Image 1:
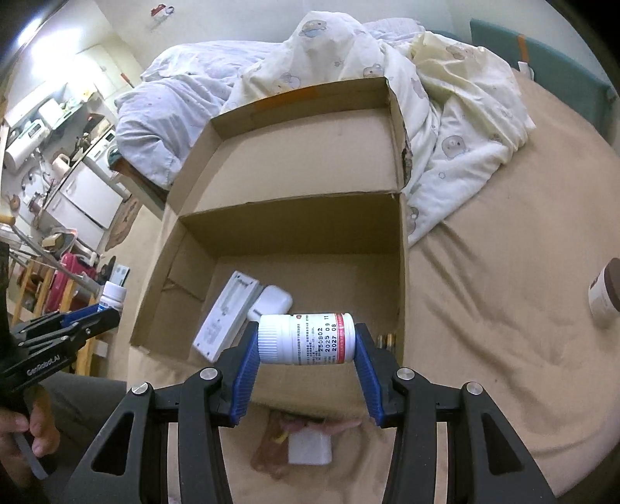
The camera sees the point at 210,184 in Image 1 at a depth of 29.0 centimeters.
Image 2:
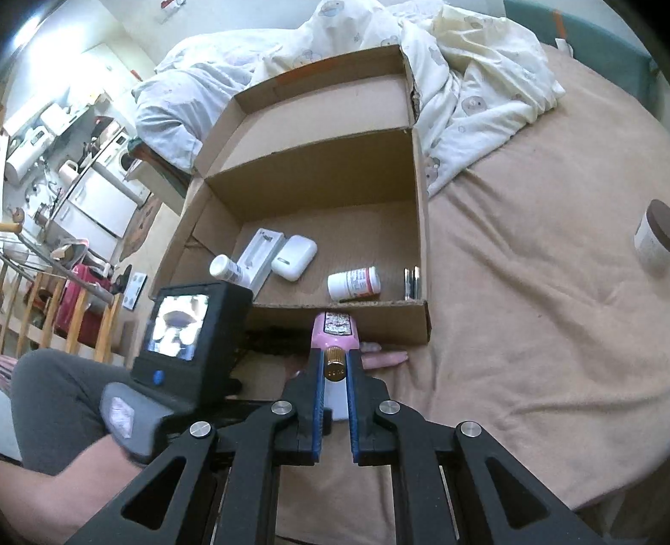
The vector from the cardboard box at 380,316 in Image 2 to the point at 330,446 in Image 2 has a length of 13.1 centimeters.
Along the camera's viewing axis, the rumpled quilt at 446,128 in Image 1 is 27.3 centimeters out.
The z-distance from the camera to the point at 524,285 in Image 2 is 19.6 centimeters.
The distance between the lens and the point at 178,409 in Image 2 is 10.6 centimeters.
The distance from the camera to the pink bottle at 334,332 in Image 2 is 13.1 centimeters.
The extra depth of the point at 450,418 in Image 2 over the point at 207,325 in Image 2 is 3.8 centimeters.
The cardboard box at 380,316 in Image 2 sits 16.2 centimeters from the camera.
